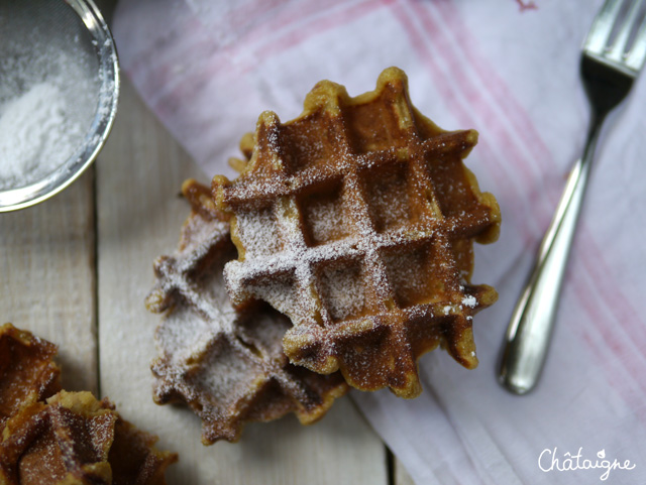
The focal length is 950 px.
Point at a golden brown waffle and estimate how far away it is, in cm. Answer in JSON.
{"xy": [361, 234], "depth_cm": 30.7}
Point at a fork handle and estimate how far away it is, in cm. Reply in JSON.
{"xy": [545, 283], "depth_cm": 35.5}
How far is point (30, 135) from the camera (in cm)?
33.6
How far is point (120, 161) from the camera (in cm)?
36.6
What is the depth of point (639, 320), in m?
0.356
